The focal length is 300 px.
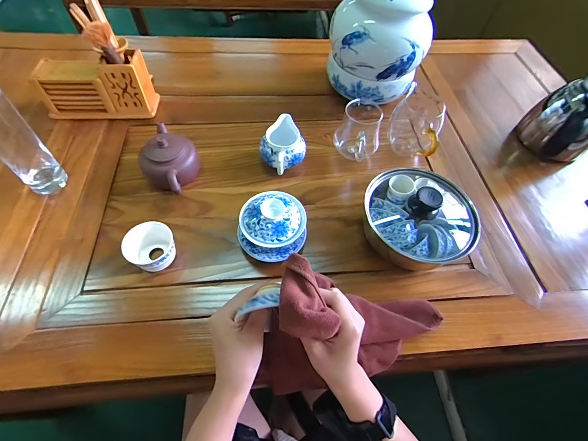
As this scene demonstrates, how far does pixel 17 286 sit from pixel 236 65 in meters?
0.621

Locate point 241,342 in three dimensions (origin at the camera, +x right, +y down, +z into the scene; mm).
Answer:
(-56, 130, 324)

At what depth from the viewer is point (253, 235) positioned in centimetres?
41.9

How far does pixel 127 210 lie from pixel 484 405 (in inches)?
68.74

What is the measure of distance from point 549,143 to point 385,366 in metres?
0.637

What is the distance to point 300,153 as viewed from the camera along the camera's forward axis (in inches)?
21.10

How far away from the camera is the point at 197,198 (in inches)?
20.22

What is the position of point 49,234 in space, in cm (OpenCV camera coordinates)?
(-37.7, 2.1, 46.8)

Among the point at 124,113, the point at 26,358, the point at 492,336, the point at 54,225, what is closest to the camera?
the point at 26,358

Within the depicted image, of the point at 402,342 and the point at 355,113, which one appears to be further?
the point at 355,113

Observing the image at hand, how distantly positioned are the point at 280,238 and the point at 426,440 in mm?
1254

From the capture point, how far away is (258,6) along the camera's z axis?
4.968ft

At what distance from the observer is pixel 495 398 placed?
1.409 m

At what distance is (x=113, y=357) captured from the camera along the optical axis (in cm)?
38.5

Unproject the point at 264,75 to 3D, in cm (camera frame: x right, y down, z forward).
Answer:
(-7.2, -35.5, 74.1)

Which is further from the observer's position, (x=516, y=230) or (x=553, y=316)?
(x=516, y=230)

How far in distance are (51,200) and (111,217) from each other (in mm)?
120

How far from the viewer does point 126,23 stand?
221.8 centimetres

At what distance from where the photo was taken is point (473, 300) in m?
0.453

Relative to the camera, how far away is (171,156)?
1.633ft

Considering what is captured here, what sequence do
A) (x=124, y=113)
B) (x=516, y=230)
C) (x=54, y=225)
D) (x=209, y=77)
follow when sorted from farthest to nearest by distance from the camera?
(x=209, y=77) → (x=124, y=113) → (x=516, y=230) → (x=54, y=225)

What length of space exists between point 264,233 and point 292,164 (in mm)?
173

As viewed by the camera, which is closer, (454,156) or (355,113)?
(355,113)
